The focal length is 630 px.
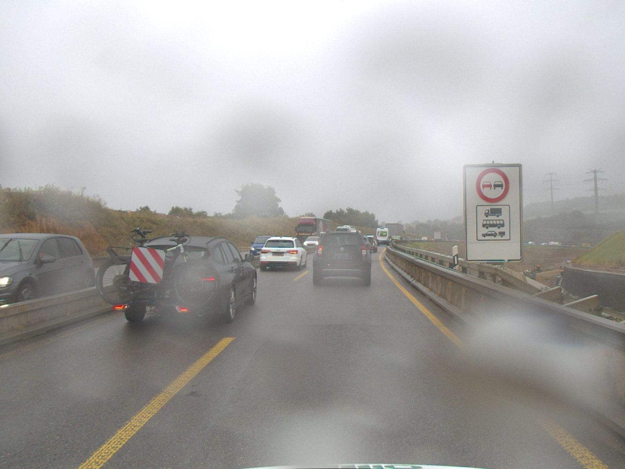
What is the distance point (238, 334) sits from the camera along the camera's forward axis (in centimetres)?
966

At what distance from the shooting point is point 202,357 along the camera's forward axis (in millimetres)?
8990

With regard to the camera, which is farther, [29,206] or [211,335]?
[29,206]

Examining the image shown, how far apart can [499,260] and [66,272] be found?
8600 millimetres

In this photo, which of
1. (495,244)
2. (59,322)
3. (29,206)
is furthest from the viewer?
(29,206)

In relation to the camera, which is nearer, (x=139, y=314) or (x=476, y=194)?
(x=139, y=314)

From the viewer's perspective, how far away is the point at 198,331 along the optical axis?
9213 millimetres

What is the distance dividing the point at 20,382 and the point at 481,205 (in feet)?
30.2

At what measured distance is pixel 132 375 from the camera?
6.99 m

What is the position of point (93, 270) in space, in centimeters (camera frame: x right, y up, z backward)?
(-307, -48, -899)

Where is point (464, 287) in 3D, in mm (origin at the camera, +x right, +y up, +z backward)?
(3257, -1070, -13375)

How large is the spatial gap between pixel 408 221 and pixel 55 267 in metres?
7.39

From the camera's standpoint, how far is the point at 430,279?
1351cm

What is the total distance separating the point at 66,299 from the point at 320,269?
34.3 ft

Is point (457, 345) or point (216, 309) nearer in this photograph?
point (216, 309)

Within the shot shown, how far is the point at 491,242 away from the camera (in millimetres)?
13288

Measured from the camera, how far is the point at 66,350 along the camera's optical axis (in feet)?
28.8

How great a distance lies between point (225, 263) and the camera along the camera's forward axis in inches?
374

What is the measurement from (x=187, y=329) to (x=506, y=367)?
4549 millimetres

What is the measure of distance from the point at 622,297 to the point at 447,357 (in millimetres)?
3709

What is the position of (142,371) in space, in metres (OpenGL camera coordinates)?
(-1.89, -1.46, -7.12)

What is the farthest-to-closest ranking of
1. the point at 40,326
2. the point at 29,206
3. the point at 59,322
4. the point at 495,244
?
the point at 29,206 > the point at 495,244 > the point at 40,326 > the point at 59,322

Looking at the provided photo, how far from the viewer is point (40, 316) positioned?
381 inches
